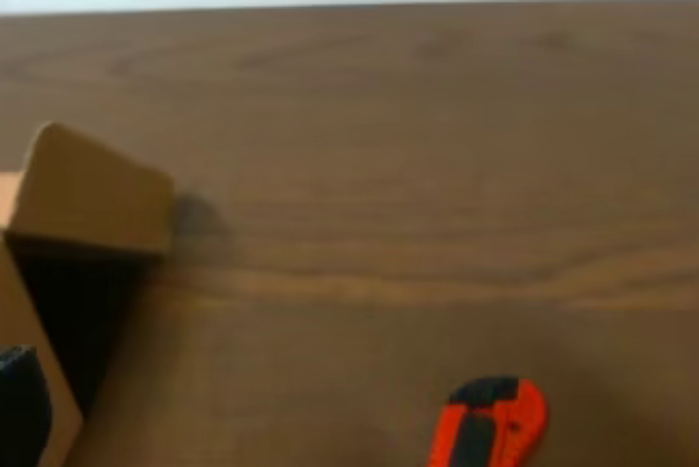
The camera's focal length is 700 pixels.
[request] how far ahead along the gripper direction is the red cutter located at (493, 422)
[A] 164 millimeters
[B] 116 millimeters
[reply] B
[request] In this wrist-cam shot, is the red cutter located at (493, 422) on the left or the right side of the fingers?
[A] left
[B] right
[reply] B
